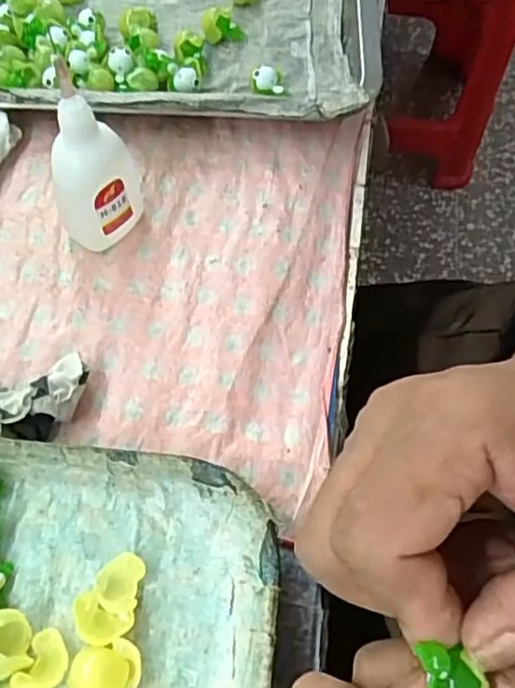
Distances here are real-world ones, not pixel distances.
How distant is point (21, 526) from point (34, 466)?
26mm

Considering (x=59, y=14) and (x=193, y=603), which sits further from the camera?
(x=59, y=14)

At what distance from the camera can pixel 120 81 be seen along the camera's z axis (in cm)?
37.9

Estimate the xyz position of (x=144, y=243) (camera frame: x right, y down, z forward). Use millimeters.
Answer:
(-61, -54, 343)

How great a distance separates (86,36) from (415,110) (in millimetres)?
1082

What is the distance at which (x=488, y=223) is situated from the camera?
1244 mm

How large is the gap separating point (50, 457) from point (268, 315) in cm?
12.8

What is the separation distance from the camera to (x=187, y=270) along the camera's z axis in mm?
337

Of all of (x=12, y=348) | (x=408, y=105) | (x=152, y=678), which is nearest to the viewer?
(x=152, y=678)

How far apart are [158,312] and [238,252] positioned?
2.16 inches

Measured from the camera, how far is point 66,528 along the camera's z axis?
0.27 metres

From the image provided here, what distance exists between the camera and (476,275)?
1207 millimetres

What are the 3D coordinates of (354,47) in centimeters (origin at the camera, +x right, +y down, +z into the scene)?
(5.7, -17.6, 39.2)

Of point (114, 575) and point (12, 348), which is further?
point (12, 348)

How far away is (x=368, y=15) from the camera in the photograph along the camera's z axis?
397 millimetres

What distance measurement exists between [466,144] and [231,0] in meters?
0.79

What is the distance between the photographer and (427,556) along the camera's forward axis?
0.17 meters

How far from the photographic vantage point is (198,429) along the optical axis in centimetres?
29.8

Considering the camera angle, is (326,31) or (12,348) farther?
(326,31)

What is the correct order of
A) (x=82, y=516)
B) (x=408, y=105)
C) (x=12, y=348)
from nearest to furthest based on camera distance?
(x=82, y=516), (x=12, y=348), (x=408, y=105)

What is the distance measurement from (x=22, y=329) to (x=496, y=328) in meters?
0.27

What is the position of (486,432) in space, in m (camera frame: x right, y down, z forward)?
(0.061, 0.024, 0.178)

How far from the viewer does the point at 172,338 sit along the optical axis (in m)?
0.32
